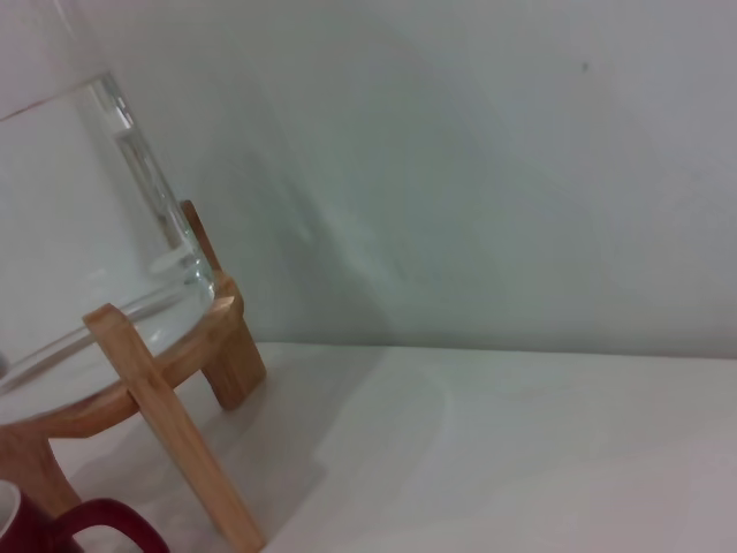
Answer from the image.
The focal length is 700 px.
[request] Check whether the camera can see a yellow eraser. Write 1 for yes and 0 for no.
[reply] 0
[request] Locate a bare pale wall with one point.
[reply] [484, 151]
[request] depth from camera for the wooden stand at pixel [174, 416]
No need to be exact. Say it as you would aloud.
[reply] twelve inches
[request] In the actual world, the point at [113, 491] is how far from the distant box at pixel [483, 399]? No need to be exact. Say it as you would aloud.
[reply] can't see any distant box
[request] Estimate the real-world distance between the point at [188, 95] and the point at [712, 269]. No need to be exact. Say it as you would aloud.
[reply] thirteen inches
[request] How far does the camera sit from the point at [412, 111]? No need to be exact. Say it as you would aloud.
[reply] fifteen inches
